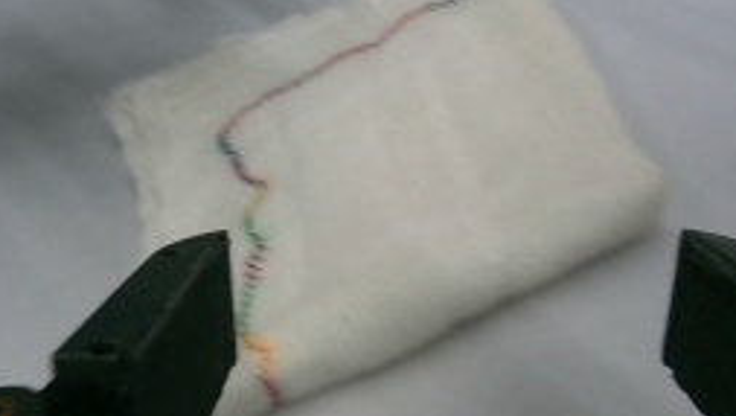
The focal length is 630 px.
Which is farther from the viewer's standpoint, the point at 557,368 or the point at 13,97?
the point at 13,97

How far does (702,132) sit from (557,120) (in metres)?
0.05

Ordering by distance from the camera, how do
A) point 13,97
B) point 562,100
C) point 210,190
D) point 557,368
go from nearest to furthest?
point 557,368
point 562,100
point 210,190
point 13,97

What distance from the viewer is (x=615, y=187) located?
0.535 feet

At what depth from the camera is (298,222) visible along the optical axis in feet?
0.59

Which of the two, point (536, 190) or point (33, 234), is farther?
point (33, 234)

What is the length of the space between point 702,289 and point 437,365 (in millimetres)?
82

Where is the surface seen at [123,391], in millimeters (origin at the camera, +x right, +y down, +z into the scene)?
(-25, 19, 65)

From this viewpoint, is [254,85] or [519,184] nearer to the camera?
[519,184]

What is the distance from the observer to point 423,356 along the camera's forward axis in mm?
160

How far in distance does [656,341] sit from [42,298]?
0.18 metres

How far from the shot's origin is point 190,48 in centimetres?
25.9

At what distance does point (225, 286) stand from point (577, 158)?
0.359 ft

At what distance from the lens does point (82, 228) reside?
0.697 ft

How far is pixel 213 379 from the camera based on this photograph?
0.09 meters

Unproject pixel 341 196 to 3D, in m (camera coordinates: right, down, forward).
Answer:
(-0.007, -0.003, 0.178)

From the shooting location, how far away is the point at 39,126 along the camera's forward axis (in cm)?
24.9

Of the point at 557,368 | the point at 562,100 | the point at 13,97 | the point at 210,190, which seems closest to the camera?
the point at 557,368

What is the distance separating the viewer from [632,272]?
16.1cm

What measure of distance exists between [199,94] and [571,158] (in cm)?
13.7

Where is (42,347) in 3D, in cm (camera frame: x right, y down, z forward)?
(-9.5, 4.1, 18.7)

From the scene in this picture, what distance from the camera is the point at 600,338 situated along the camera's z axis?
15.3 cm
